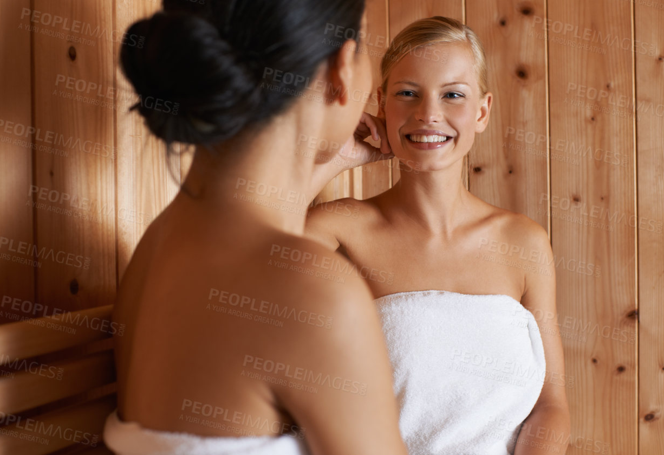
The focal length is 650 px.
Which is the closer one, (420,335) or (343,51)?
(343,51)

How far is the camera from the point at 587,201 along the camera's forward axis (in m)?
1.62

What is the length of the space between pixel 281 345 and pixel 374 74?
4.21 feet

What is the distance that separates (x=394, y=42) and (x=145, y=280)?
0.84 m

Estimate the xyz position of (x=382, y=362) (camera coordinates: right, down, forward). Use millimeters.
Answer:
(51, 138, 679)

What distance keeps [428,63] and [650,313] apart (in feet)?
2.67

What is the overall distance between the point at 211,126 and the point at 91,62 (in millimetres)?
383

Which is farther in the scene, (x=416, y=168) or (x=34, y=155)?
(x=416, y=168)

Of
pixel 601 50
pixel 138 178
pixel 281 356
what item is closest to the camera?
pixel 281 356

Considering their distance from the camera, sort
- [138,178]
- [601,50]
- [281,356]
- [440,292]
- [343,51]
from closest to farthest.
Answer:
[281,356] < [343,51] < [138,178] < [440,292] < [601,50]

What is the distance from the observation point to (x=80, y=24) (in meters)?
0.94

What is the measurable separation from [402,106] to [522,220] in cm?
37

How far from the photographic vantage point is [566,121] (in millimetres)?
1619

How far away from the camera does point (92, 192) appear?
969 mm

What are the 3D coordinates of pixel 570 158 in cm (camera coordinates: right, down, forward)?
(58, -17, 162)

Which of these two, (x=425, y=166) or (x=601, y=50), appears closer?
(x=425, y=166)

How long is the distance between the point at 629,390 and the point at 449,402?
0.65 meters

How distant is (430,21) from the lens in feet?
4.42

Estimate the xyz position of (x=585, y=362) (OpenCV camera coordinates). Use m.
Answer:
(0.62, 0.33, 1.64)

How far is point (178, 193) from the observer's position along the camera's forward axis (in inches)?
31.3

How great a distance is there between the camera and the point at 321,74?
77cm

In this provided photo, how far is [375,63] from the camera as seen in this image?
1757 millimetres

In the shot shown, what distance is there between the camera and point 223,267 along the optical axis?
67 centimetres
